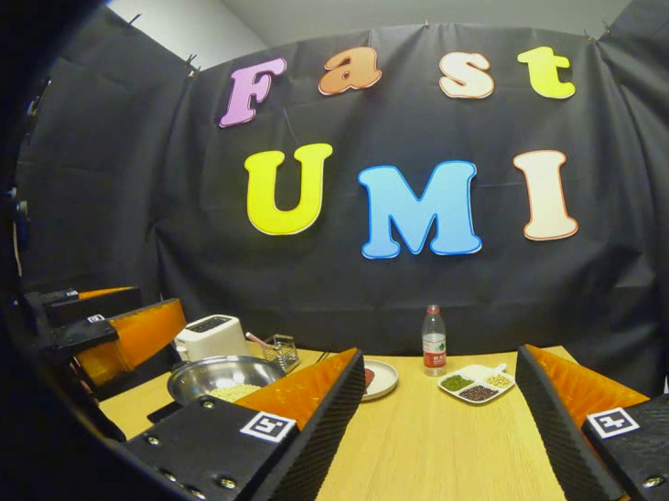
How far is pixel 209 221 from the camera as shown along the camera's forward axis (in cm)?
104.2

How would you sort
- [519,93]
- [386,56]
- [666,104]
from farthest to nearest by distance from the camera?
[386,56] → [519,93] → [666,104]

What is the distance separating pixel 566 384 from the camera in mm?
80

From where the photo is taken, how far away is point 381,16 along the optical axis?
153.5cm

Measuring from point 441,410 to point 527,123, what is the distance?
3.064 feet

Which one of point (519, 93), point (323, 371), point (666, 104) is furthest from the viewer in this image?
point (519, 93)

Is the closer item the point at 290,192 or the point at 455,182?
the point at 455,182

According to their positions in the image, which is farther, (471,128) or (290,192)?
(290,192)

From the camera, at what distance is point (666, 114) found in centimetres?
30.7

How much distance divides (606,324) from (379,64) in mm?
1253

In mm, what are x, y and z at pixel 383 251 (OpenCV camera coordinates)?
(142, 5, 859)

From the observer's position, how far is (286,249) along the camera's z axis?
97.4 cm

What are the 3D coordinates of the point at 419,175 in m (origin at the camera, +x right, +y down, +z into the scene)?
(0.242, -0.252, 0.811)

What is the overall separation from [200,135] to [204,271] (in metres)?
0.596

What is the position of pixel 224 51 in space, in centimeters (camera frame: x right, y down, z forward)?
(-97.2, -151.3, 154.8)

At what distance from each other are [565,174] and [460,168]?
0.323 metres

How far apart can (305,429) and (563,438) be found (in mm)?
85

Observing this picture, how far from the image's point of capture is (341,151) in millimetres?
900

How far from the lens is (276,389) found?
0.115 meters

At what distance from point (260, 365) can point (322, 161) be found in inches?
27.41

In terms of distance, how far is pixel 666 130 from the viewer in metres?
0.326

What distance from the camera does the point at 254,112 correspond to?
3.274ft

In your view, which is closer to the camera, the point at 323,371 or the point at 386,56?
the point at 323,371
